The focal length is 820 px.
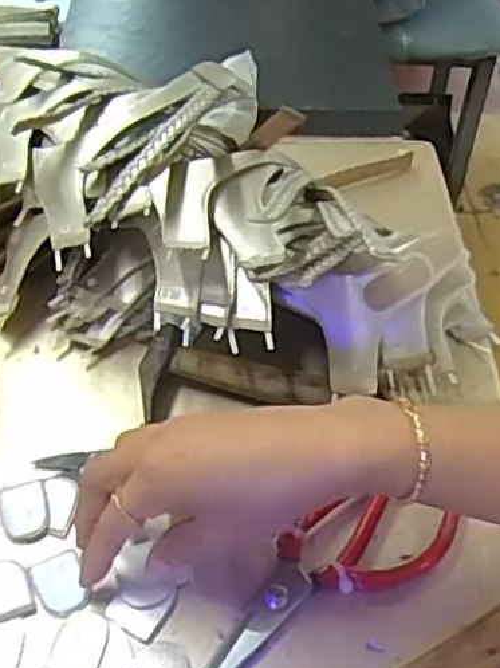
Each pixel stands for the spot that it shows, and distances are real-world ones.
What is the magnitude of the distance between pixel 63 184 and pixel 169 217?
2.95 inches

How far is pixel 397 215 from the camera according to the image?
0.637 meters

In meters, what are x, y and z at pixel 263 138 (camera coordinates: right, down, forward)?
(0.008, -0.124, 0.514)

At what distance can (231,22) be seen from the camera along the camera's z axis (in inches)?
30.89

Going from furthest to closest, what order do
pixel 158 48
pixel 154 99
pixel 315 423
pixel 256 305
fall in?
pixel 158 48 → pixel 154 99 → pixel 256 305 → pixel 315 423

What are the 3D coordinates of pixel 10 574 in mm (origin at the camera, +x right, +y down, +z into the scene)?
(-122, 122, 416)

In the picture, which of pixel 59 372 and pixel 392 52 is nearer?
pixel 59 372

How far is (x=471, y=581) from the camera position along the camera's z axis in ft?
1.408

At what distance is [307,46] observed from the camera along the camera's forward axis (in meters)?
0.787

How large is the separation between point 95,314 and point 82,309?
0.011 metres

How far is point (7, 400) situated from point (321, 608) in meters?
0.223

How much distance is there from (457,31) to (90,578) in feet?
3.569

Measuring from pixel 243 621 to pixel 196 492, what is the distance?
0.089 meters

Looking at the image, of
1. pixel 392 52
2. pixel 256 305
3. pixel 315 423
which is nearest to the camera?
pixel 315 423

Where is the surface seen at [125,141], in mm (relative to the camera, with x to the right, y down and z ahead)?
(-78, -120, 508)

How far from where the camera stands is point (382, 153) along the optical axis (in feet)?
2.229

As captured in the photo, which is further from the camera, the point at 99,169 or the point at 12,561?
the point at 99,169

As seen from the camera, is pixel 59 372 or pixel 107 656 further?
pixel 59 372

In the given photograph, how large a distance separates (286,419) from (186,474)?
0.167 feet

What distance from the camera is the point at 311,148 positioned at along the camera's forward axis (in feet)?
2.274

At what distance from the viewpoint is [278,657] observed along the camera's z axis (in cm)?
39.4

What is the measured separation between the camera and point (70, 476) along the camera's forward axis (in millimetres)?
452

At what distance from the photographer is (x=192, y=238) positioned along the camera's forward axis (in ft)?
1.510
